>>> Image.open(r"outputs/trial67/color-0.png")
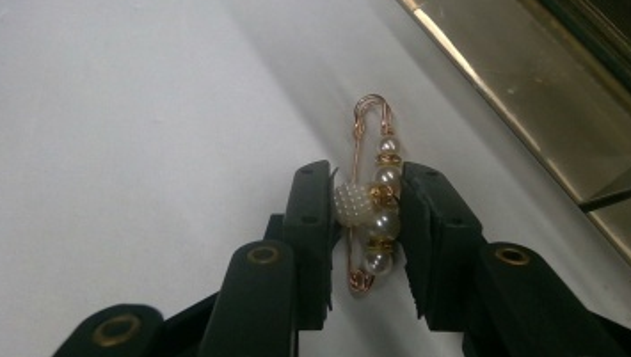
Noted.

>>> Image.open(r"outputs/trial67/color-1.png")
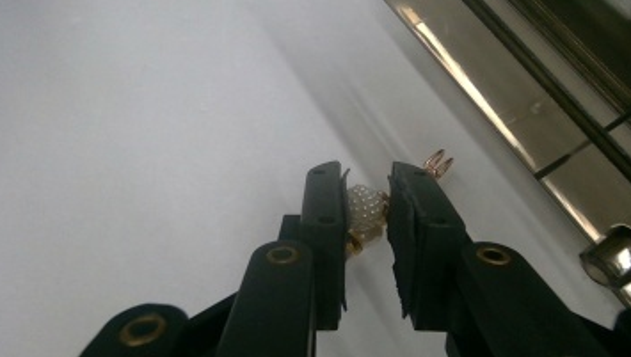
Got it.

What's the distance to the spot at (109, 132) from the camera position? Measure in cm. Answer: The estimated depth of the spot at (109, 132) from the camera is 14.7 cm.
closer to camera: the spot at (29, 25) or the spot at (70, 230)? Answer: From the camera's viewpoint, the closer of the spot at (29, 25) and the spot at (70, 230) is the spot at (70, 230).
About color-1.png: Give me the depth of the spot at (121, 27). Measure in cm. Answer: The z-distance from the camera to the spot at (121, 27) is 16.2 cm.
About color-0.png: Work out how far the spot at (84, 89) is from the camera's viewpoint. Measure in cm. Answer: The image puts the spot at (84, 89) at a depth of 12.6 cm.
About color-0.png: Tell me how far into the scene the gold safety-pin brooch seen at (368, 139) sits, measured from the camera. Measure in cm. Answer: From where the picture was taken, the gold safety-pin brooch seen at (368, 139) is about 11.6 cm away.
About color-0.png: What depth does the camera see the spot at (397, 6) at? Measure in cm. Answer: The spot at (397, 6) is at a depth of 13.0 cm.
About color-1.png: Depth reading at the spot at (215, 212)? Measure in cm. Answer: The spot at (215, 212) appears at a camera distance of 13.5 cm.
